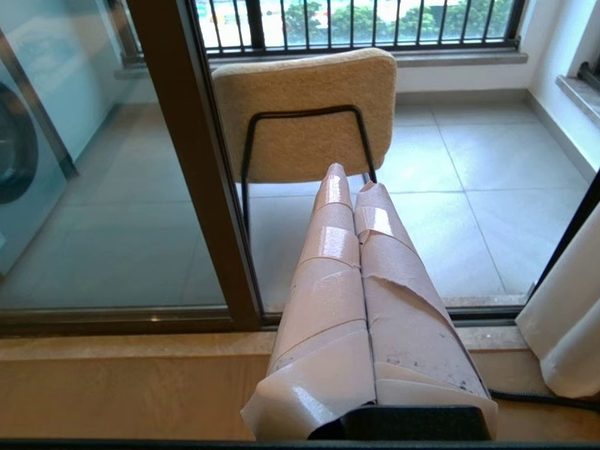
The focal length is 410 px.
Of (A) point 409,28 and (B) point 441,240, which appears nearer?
(B) point 441,240

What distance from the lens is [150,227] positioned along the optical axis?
42.55 inches

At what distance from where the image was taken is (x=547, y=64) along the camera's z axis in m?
2.128

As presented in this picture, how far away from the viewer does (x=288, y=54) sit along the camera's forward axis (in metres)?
2.354

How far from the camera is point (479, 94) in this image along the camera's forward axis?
94.07 inches

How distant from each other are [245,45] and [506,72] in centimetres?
152.7

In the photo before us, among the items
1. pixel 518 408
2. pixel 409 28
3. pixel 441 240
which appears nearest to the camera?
pixel 518 408

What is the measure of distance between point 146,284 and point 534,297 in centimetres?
117.6

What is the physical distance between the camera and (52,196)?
101.0cm

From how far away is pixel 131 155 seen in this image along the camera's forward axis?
91.6 centimetres

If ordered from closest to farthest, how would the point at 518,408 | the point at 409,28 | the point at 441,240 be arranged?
1. the point at 518,408
2. the point at 441,240
3. the point at 409,28

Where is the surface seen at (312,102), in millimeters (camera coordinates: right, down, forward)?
(36, -351, 1166)

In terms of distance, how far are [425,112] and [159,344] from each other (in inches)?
74.72

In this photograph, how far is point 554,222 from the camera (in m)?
1.673

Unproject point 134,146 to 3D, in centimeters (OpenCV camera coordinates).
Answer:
(-36.1, -17.1, 89.9)

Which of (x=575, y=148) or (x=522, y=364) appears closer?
(x=522, y=364)

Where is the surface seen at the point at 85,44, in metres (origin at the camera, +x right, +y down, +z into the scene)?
(-0.387, -0.325, 0.741)

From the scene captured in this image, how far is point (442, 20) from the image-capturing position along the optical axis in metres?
2.242

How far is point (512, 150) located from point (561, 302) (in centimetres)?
130.4

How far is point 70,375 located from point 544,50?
2.677 meters

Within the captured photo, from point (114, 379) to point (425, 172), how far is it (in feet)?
5.221

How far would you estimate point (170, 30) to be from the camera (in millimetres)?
719

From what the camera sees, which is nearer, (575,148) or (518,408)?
(518,408)
